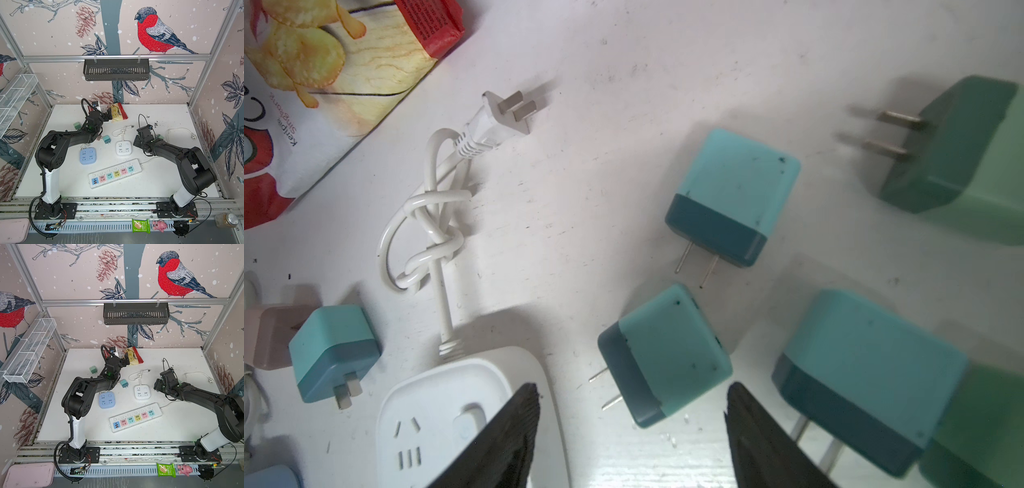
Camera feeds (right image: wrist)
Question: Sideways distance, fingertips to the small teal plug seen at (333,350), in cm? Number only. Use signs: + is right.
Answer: -19.0

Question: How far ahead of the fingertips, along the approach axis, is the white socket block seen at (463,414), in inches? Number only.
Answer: 0.8

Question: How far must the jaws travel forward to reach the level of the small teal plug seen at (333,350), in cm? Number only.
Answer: 6.7

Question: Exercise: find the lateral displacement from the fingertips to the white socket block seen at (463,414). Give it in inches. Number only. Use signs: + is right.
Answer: -3.1

